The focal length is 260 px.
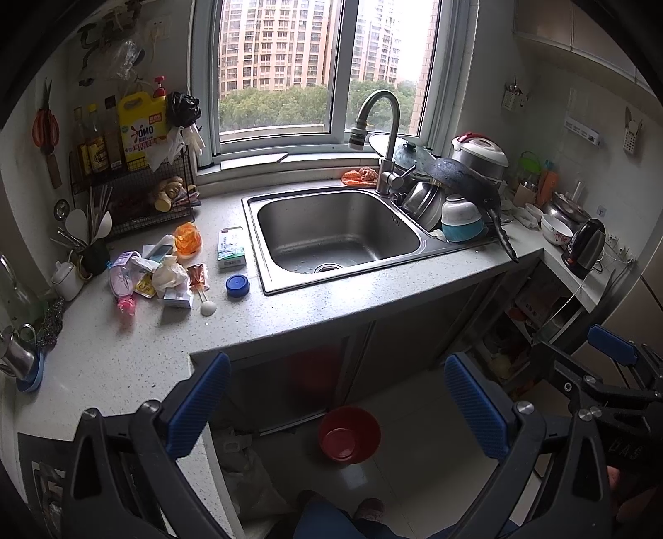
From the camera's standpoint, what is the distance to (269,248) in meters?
0.78

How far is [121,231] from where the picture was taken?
50.4 cm

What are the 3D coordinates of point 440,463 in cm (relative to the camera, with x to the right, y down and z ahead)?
(45.6, 80.5, 81.1)

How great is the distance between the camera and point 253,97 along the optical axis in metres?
0.66

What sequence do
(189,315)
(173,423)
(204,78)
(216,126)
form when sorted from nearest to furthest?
(173,423) → (189,315) → (204,78) → (216,126)

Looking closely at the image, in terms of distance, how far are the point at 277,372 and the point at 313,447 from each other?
601 mm

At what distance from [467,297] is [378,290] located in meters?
0.39

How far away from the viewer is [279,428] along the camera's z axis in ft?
2.77

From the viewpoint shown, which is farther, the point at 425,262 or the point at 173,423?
the point at 425,262

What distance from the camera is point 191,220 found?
23.67 inches

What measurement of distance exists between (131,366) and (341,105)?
971mm

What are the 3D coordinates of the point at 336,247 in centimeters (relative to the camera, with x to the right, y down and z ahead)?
(0.4, -10.4, 87.4)

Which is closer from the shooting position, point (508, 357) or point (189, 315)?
point (189, 315)

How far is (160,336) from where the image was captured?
1.146ft

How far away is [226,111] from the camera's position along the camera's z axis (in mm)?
649

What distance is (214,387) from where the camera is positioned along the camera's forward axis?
0.09 m

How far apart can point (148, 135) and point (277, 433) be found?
1.12 metres
